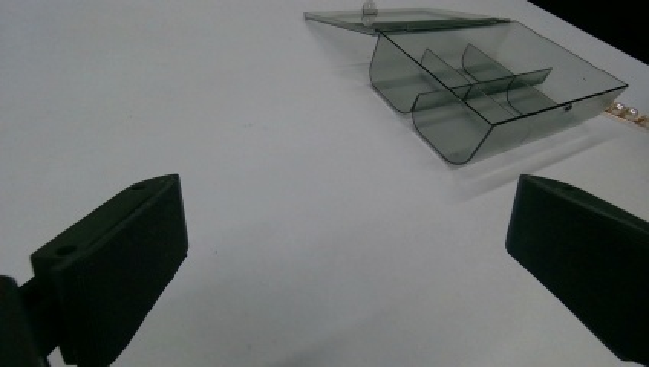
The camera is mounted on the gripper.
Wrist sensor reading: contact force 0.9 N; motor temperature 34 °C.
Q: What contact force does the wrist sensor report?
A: 0.9 N
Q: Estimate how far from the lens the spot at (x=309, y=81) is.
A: 27.3 centimeters
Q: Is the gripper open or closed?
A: The gripper is open.
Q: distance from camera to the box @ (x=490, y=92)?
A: 30.6 centimeters
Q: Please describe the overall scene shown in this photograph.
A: The photograph shows a plain, pale surface viewed from between two black gripper fingers. A transparent, grey-tinted plastic container with internal dividers rests towards the upper right. Part of a gold-coloured object with pale, bead-like pieces is visible at the right edge.
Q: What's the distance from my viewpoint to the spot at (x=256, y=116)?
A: 23.2 centimeters
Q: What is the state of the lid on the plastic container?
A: It is open.
